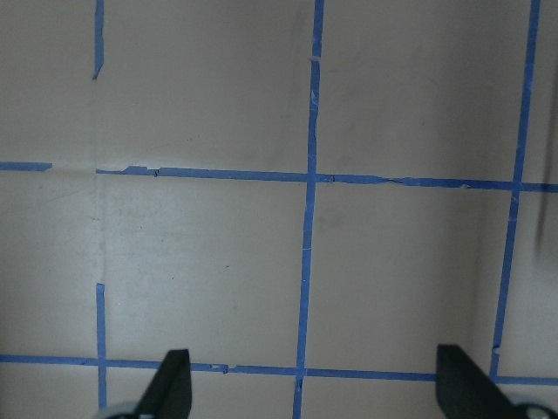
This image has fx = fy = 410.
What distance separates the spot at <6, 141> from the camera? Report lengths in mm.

Looks like 468mm.

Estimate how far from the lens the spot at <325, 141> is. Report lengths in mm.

Close to 464mm.

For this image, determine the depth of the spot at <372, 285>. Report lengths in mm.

It's about 486mm away.

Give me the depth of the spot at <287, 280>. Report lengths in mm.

Looks like 486mm.

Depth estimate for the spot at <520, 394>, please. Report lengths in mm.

Roughly 502mm.

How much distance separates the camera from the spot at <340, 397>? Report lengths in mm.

It's roughly 505mm from the lens.

